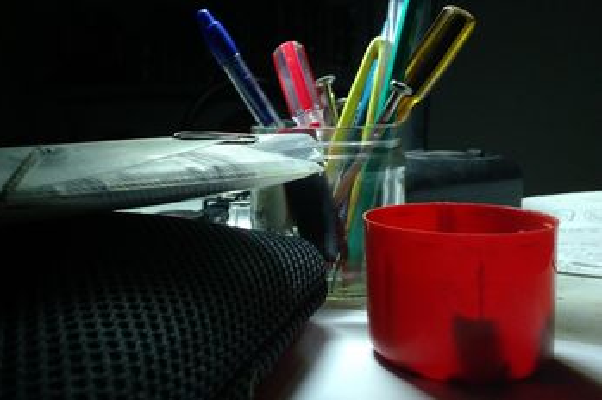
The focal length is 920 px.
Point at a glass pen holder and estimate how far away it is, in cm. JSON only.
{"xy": [338, 200], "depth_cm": 43.6}
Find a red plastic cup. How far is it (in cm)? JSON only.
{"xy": [461, 288], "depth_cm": 32.6}
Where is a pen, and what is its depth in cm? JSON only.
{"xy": [388, 35], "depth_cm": 43.4}
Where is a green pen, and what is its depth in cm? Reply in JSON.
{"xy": [404, 33], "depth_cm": 41.7}
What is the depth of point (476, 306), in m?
0.326
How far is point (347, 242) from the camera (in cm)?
43.2
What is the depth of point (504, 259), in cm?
32.3
